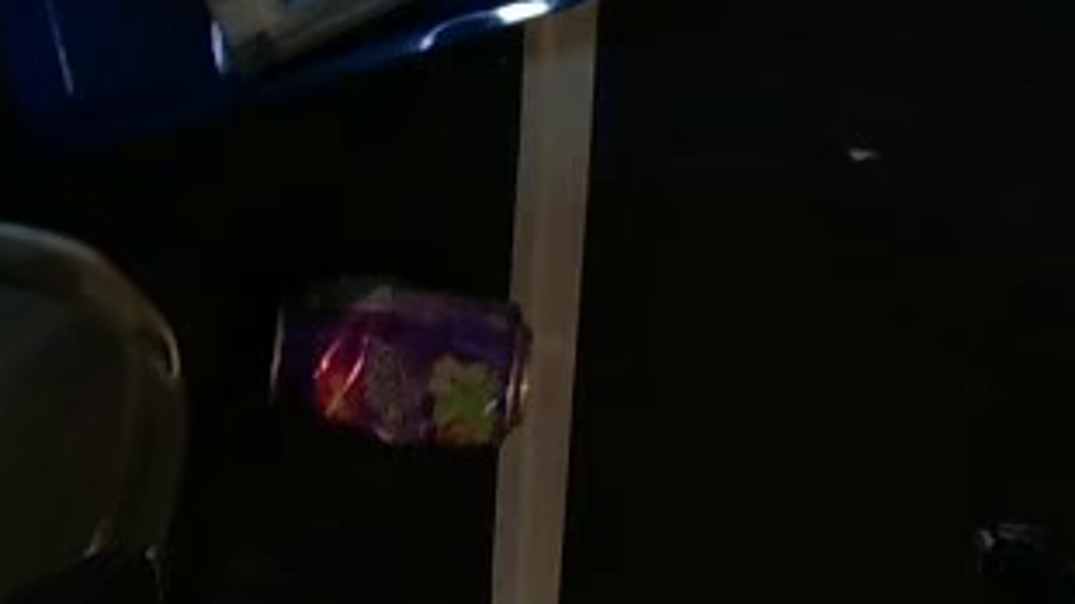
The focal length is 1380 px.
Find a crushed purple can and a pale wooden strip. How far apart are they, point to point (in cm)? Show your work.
Crushed purple can: at (400, 362), depth ≈ 56.7 cm
Pale wooden strip: at (532, 564), depth ≈ 62.7 cm
Difference in the image plane ≈ 11.0 cm
Depth difference = 62.7 - 56.7 = 6.0 cm
Total distance = sqrt(difference in the image plane^2 + depth difference^2) = sqrt(11.0^2 + 6.0^2) = 12.5 cm
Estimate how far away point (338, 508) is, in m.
0.627
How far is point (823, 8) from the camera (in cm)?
60.2
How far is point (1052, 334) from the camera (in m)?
0.617
